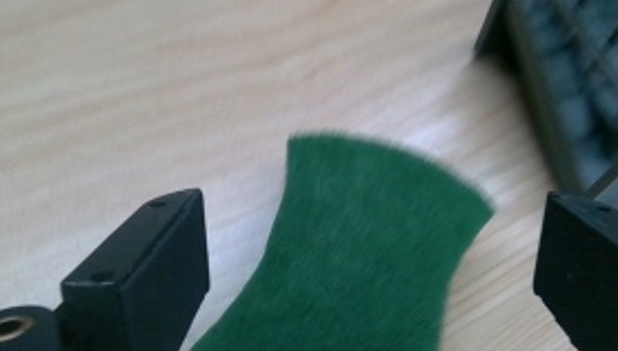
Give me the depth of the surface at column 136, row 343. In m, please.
0.070 m

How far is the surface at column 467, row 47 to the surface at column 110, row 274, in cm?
21.4 cm

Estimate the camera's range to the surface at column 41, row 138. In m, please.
0.204 m

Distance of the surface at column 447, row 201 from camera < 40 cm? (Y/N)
Y

